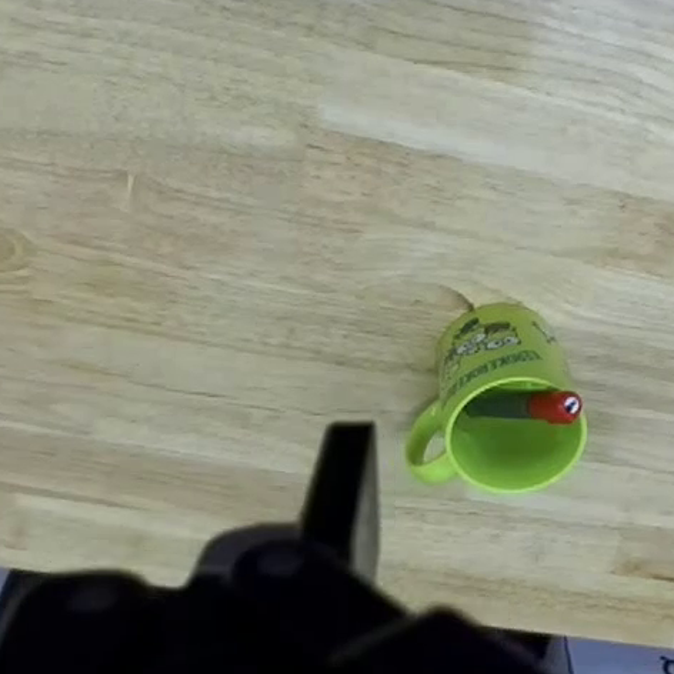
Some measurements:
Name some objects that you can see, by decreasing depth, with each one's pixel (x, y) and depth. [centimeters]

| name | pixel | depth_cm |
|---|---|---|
| green mug | [501, 346] | 64.5 |
| red and black marker | [553, 407] | 60.7 |

